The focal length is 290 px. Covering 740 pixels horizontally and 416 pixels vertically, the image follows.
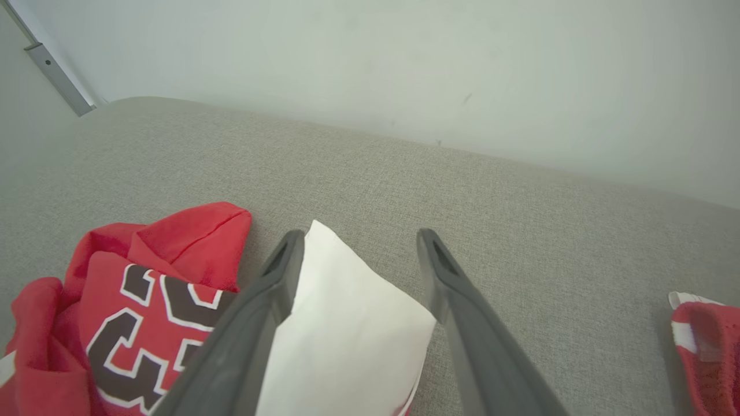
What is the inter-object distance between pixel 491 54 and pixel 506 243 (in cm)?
28.0

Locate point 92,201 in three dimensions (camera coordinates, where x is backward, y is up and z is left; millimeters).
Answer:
(-292, 5, 293)

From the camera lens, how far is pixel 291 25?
452 millimetres

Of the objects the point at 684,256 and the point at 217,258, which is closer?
the point at 217,258

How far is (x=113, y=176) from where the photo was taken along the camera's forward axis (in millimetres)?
317

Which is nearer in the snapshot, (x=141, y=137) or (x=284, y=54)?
(x=141, y=137)

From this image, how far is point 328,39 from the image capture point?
0.447 m

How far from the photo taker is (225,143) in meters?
0.355

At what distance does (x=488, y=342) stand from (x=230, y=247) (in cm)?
20.4

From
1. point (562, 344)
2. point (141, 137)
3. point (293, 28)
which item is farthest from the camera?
point (293, 28)

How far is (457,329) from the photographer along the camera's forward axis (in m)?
0.070

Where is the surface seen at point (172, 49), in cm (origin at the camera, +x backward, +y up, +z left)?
(-57.7, 32.6, 40.9)

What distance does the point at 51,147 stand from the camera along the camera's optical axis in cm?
38.3

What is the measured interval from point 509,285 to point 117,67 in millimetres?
956

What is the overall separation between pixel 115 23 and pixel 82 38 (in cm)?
16.2

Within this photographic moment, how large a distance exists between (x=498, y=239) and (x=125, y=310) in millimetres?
267

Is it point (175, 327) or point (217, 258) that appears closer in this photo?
point (175, 327)

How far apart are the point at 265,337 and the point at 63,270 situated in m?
0.297

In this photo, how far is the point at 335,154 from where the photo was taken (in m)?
0.339

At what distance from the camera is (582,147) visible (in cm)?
42.4

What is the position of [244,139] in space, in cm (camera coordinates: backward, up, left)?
(-36.3, 8.5, 15.8)

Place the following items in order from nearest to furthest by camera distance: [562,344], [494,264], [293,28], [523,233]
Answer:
[562,344], [494,264], [523,233], [293,28]

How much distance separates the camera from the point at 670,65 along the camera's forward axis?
1.038ft
